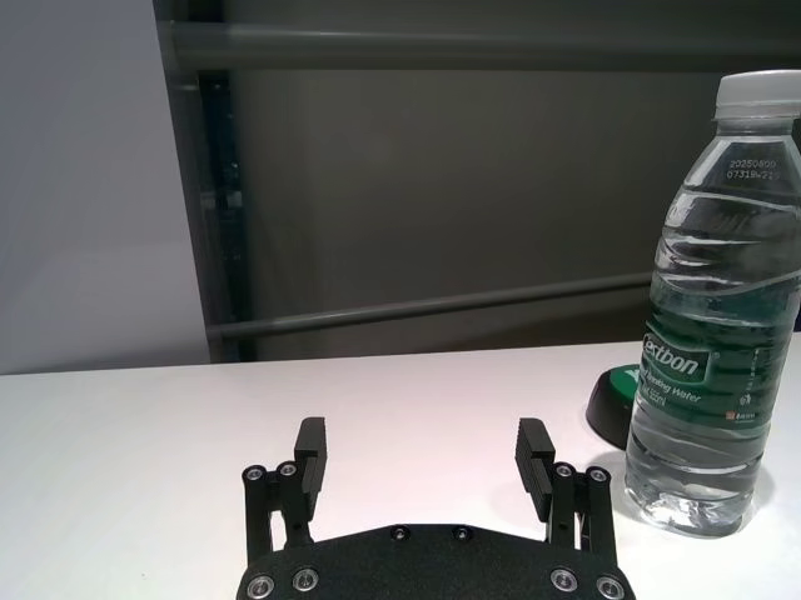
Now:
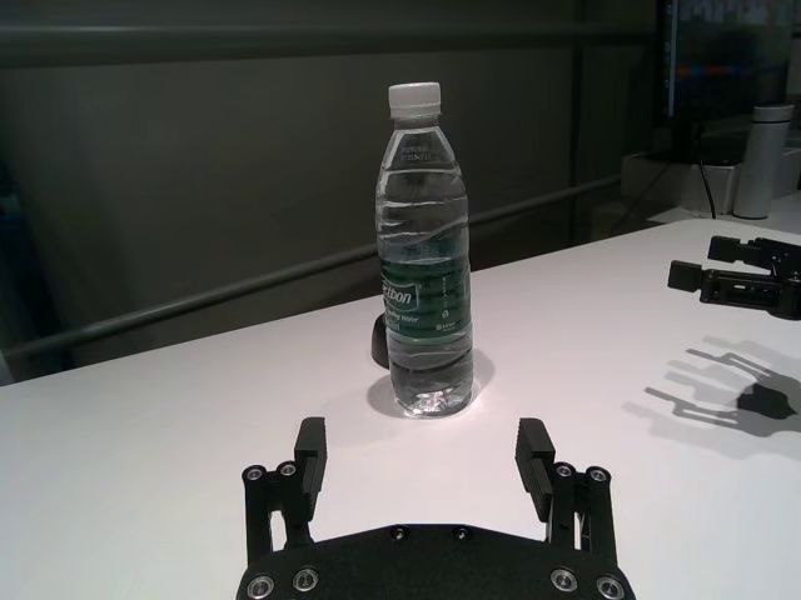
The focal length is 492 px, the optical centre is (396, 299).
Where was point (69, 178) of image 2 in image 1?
[287, 178]
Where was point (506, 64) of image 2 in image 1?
hidden
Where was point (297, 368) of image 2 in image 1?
[493, 415]
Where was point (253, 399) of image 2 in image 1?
[442, 443]
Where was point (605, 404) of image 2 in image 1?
out of view
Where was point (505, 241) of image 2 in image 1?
hidden
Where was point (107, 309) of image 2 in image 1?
[294, 305]
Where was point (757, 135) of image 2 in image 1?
out of view
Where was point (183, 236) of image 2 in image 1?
[374, 246]
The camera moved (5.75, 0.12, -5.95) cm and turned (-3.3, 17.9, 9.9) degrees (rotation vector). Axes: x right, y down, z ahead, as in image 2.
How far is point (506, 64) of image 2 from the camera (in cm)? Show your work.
In image 1: hidden, so can't triangulate
Estimated depth ≈ 115.9 cm
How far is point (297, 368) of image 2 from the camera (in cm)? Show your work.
In image 1: (493, 415)
Lens distortion: small
Without the rotation = (493, 415) rotated by (3.3, -17.9, -9.9) degrees = (354, 379)
Parallax in x = 354 - 297 = 57 px
Pixels from centre = 354 - 396 = -42 px
Depth = (focal length * move right - pixels from centre * move ahead) / parallax = (492 * 5.75 - (-42) * (-5.95)) / 57 = (2829 - 249.9) / 57 = 2579.1 / 57 = 45.2 cm
